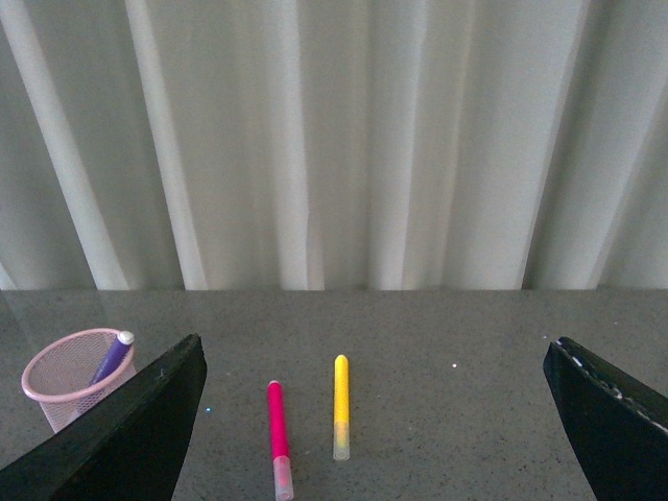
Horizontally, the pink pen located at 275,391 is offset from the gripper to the left.
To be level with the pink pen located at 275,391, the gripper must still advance 9 inches.
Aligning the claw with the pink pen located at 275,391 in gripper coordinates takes 3 inches to the left and 11 inches down.
